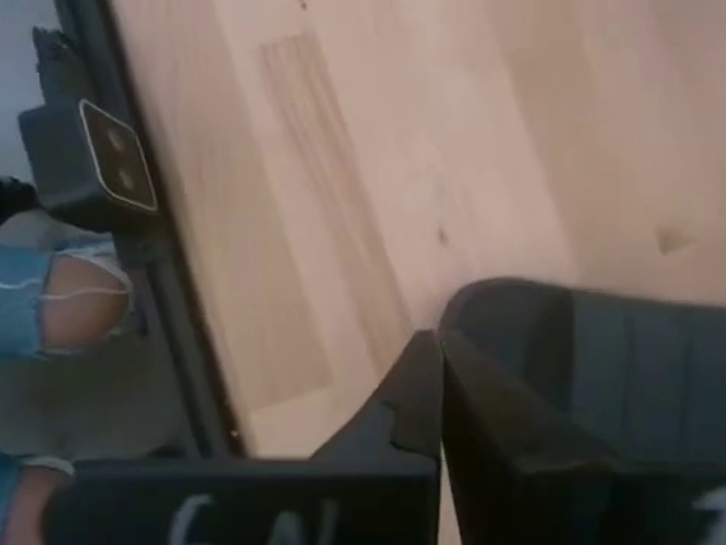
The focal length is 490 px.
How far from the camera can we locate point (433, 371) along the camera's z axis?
79mm

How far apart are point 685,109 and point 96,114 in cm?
29.2

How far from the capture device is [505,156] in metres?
0.254

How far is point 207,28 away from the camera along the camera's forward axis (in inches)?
10.31

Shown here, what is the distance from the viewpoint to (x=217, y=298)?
0.822ft

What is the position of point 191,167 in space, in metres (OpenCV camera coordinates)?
(-0.086, -0.053, 0.256)

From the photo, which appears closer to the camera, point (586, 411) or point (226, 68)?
point (586, 411)

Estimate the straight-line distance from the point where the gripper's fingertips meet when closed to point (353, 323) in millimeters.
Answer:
142

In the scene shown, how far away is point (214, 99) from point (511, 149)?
157 mm

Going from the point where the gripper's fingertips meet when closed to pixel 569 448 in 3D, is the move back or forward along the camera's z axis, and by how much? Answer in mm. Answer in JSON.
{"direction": "back", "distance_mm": 53}

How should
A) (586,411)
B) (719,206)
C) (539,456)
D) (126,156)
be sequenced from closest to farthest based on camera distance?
(539,456), (586,411), (126,156), (719,206)

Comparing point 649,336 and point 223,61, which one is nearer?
point 649,336

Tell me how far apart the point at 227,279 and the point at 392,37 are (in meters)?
0.153

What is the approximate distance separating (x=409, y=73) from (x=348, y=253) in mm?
101

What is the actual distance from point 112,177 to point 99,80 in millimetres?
77

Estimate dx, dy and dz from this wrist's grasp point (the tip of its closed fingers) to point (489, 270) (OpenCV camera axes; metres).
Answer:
(0.046, -0.019, 0.141)

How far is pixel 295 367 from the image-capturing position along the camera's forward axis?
0.247 m

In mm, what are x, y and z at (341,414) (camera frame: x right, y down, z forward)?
(-10, 70, 244)

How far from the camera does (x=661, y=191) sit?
0.825 ft

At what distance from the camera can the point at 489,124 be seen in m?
0.256

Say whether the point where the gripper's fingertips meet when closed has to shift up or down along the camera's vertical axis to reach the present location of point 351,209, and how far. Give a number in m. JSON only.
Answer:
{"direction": "up", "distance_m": 0.050}

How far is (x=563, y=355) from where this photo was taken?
0.666 feet

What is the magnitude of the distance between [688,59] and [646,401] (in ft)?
0.643

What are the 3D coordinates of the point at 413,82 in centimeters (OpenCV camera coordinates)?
(2.7, -10.0, 25.8)

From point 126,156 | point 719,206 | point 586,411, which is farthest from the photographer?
point 719,206

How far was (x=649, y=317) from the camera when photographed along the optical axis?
0.198 metres

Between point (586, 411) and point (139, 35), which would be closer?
point (586, 411)
